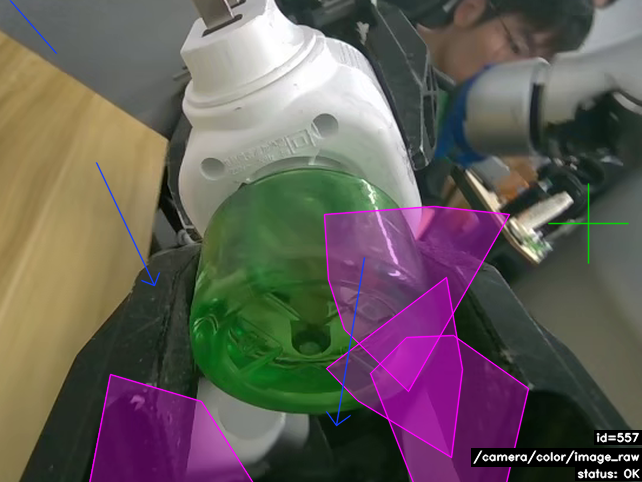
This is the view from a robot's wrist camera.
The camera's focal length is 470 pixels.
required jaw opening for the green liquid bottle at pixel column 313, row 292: 1.5 inches
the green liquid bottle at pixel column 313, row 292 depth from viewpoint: 2.8 inches
